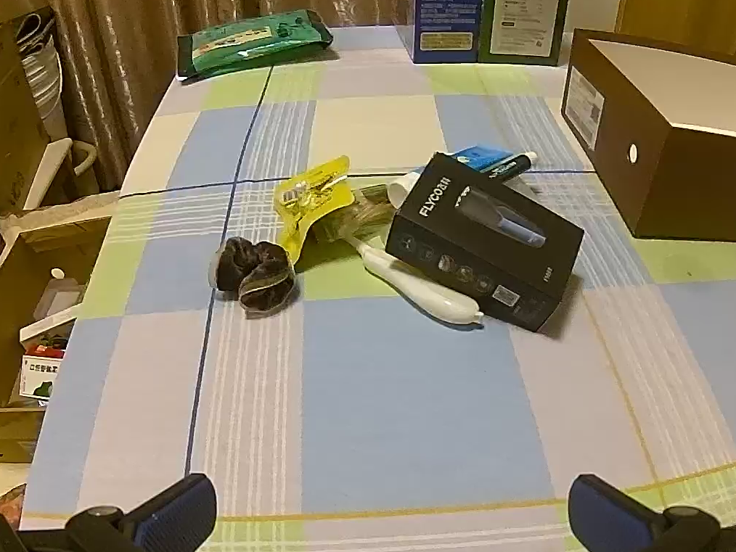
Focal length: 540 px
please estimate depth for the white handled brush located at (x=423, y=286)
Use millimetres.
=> 384 millimetres
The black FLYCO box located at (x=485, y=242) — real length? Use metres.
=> 0.125 metres
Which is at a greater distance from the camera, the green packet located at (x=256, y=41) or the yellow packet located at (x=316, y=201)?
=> the green packet
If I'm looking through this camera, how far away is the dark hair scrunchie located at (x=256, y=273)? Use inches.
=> 14.5 inches
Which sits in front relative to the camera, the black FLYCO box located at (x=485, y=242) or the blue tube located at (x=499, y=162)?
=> the black FLYCO box
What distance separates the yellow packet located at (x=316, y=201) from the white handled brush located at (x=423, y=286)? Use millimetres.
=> 116 millimetres
